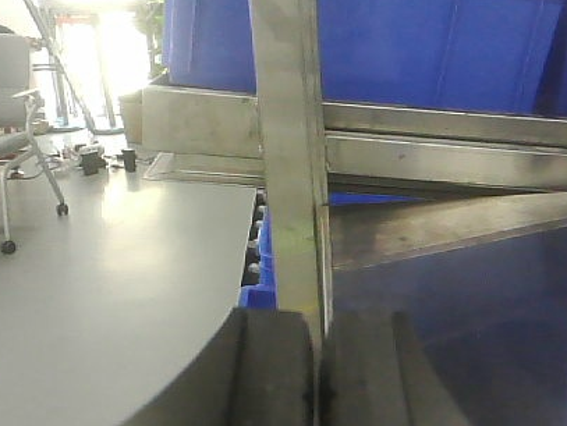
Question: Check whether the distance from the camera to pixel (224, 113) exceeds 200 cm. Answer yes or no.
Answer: No.

